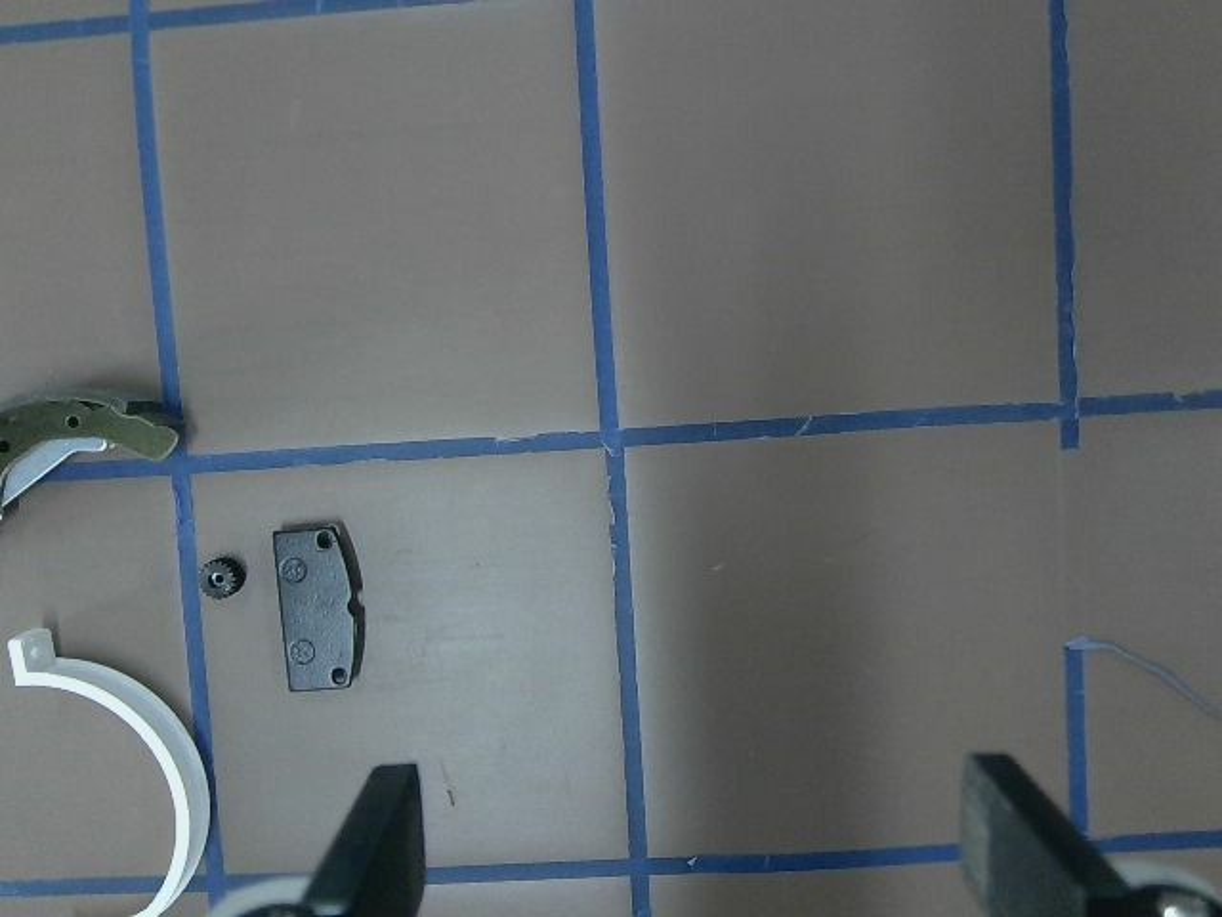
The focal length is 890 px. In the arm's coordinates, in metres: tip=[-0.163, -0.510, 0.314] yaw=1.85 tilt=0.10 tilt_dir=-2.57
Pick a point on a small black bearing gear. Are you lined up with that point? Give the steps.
Small black bearing gear: at (222, 574)
Where the gripper would land: (662, 558)
Error right in the image ≈ -0.238 m
Error up in the image ≈ -0.003 m
Image right, in the arm's axes = (cos(yaw), sin(yaw)) = (cos(1.85), sin(1.85)) = (-0.276, 0.961)
Image up, in the arm's axes = (-sin(yaw), cos(yaw)) = (-0.961, -0.276)
Move = error right · image right + error up · image up = -0.238 · (-0.276, 0.961) + (-0.003) · (-0.961, -0.276) = (0.069, -0.228) m
New position = tip + move = (-0.163, -0.510) + (0.069, -0.228) = (-0.094, -0.738) m
Length of the move = √(0.069² + (-0.228)²) = 0.238 m
Lined up (within 0.02 m)? 0.238 ≥ 0.02, so no
